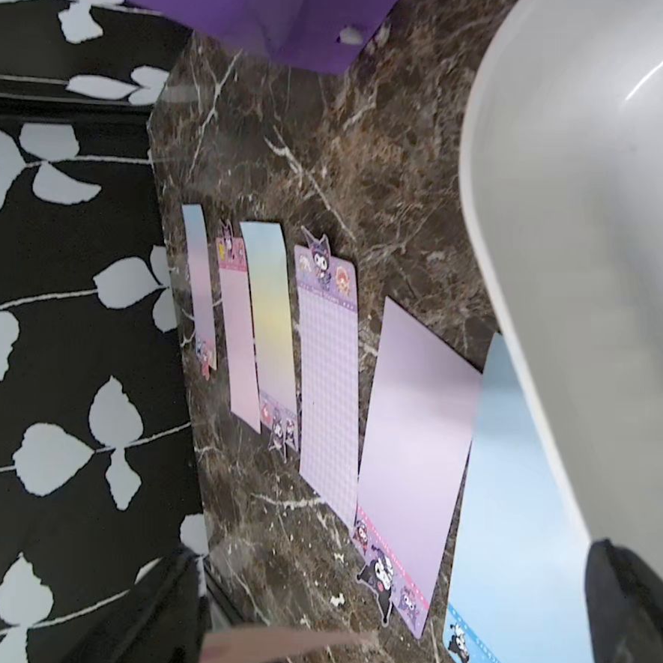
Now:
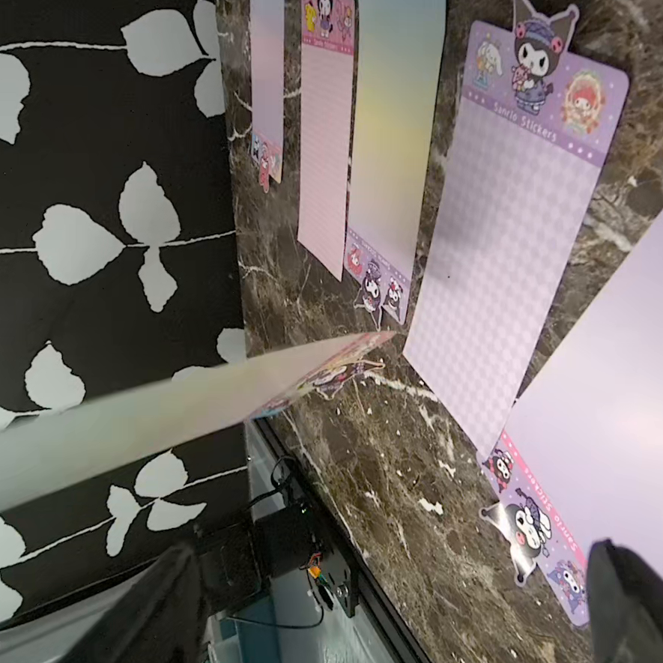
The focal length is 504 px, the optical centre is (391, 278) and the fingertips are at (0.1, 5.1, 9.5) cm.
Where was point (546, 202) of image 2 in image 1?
[342, 339]
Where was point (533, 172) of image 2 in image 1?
[334, 323]
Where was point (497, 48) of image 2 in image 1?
[306, 258]
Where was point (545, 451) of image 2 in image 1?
[378, 506]
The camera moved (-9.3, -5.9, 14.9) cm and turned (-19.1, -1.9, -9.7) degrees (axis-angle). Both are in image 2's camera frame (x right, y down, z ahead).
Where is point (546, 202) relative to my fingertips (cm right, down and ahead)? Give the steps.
Match in image 1: (342, 339)
Lens distortion: small
Corrected for the turn = (342, 339) rotated by (19.1, 1.9, 9.7) degrees = (363, 162)
Shift in x = 363 - 546 = -183 px
Pixels from centre = 363 - 391 = -28 px
Depth = (focal length * move right - pixels from centre * move ahead) / shift = (504 * (-9.3) - (-28) * 14.9) / (-183) = (-4687.2 - (-417.2)) / (-183) = -4270 / (-183) = 23.3 cm
Right of the camera: about 7.1 cm
Down from the camera: about -3.3 cm
From the fingertips = (right, down, depth) - fingertips = (7.1, -3.3, 23.3) - (0.1, 5.1, 9.5) = (7.0, -8.4, 13.8) cm
Between the fingers? no
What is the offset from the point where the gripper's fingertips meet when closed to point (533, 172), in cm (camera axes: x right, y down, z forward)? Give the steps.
Match in image 1: (334, 323)
Lens distortion: small
Corrected for the turn = (334, 323) rotated by (19.1, 1.9, 9.7) degrees = (357, 144)
Shift in x = 357 - 533 = -176 px
Pixels from centre = 357 - 391 = -34 px
Depth = (focal length * move right - pixels from centre * move ahead) / shift = (504 * (-9.3) - (-34) * 14.9) / (-176) = (-4687.2 - (-506.6)) / (-176) = -4180.6 / (-176) = 23.8 cm
Right of the camera: about 6.7 cm
Down from the camera: about -4.7 cm
From the fingertips = (right, down, depth) - fingertips = (6.7, -4.7, 23.8) - (0.1, 5.1, 9.5) = (6.6, -9.8, 14.3) cm
Between the fingers? no
